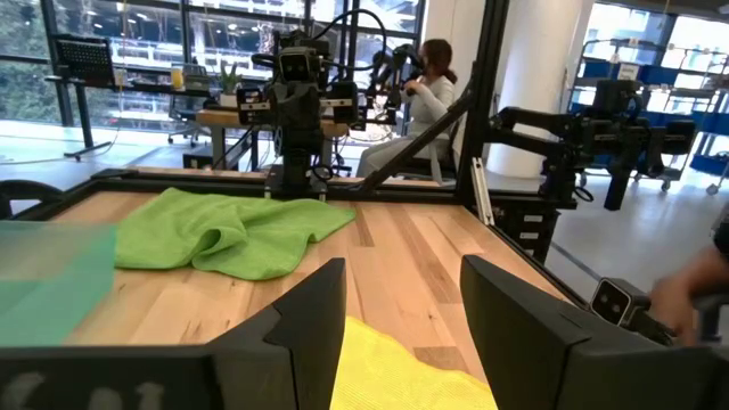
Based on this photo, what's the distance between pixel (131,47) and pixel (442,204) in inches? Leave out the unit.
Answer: 148.9
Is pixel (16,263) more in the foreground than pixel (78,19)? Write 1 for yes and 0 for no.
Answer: 1
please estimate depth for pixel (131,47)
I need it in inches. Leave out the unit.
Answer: 132.7
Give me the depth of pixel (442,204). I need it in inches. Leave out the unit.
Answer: 31.8
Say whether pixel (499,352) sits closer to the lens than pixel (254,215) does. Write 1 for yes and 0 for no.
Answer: 1
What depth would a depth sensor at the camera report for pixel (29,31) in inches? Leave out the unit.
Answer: 134.0
